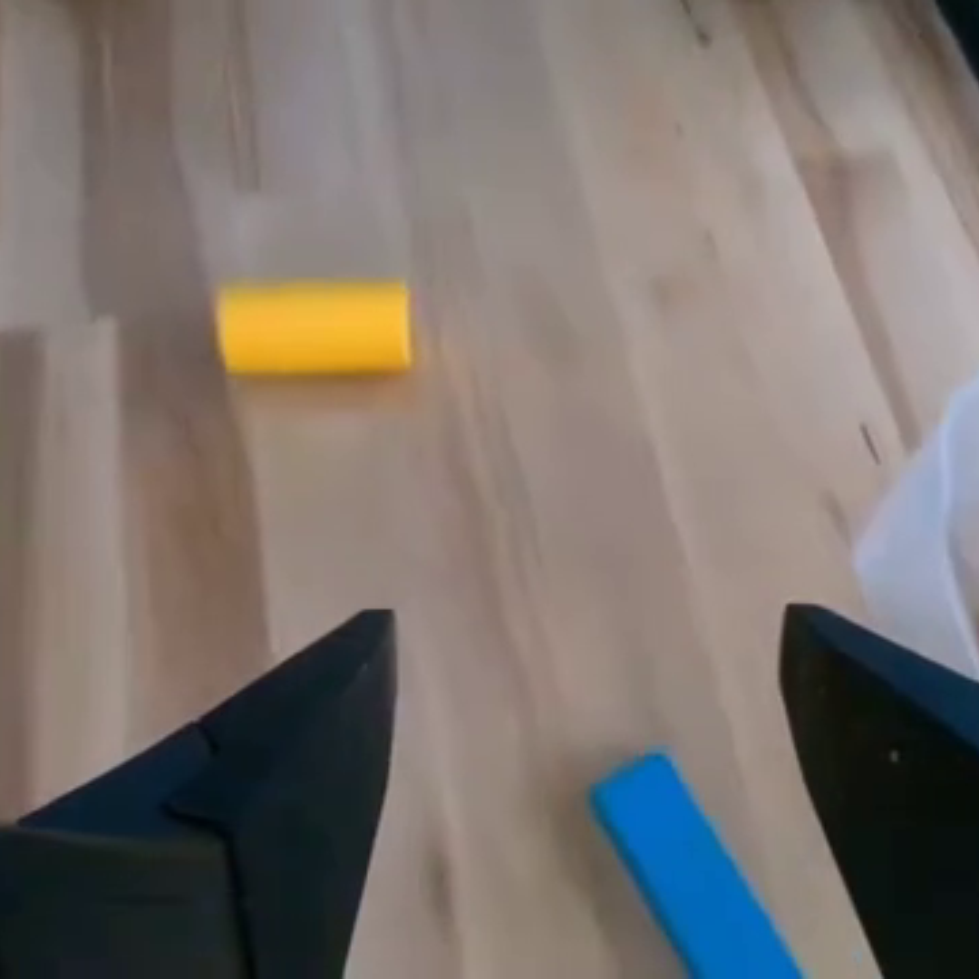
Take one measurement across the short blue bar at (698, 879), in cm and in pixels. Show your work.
True size ≈ 2.6 cm
Edges: (650, 908), (732, 859)
Size in the image = √((732 − 650)² + (908 − 859)²) = 96 px
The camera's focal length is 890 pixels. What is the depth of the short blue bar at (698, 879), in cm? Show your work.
Depth = focal length × true size / size in the image = 890 × 2.6 / 96 = 24.1 cm
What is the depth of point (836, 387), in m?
0.324
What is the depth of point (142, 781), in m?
0.065
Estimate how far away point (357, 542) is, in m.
0.291
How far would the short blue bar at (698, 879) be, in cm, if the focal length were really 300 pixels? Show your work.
Depth = focal length × true size / size in the image = 300 × 2.6 / 96 = 8.1 cm
